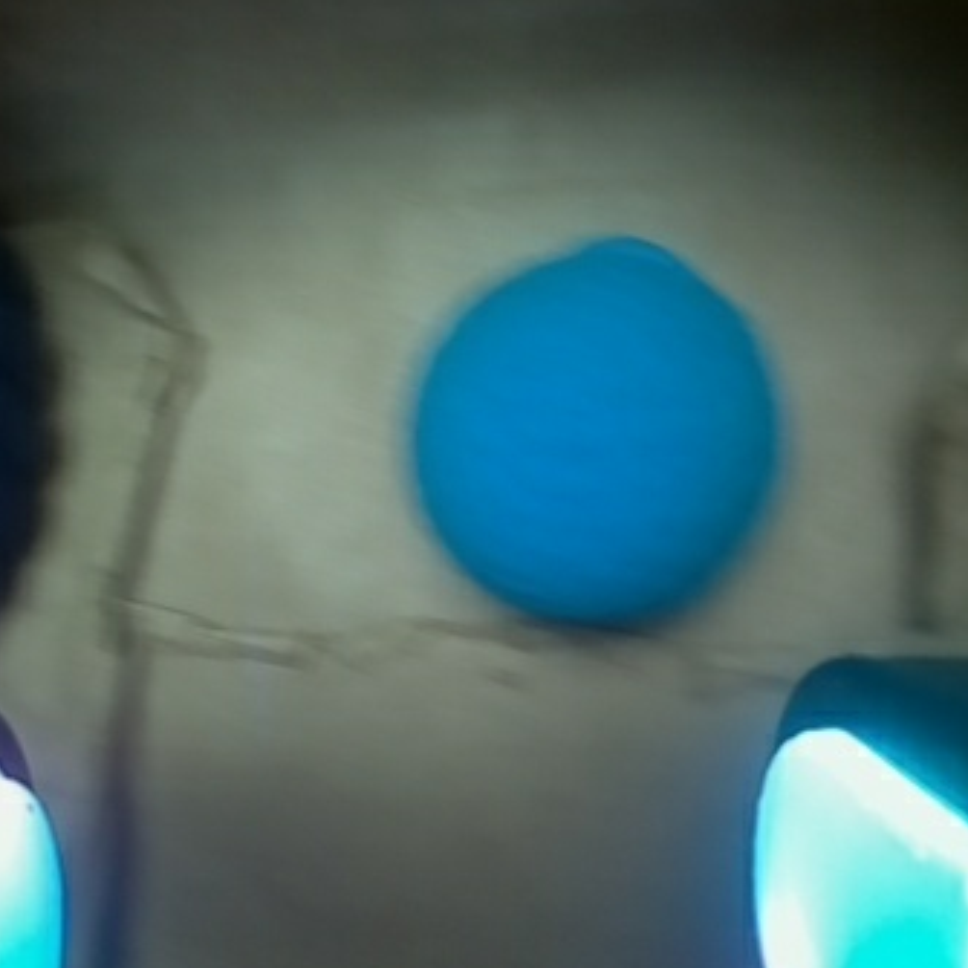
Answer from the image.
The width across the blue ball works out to 0.038 metres.
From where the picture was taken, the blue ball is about 0.093 metres away.
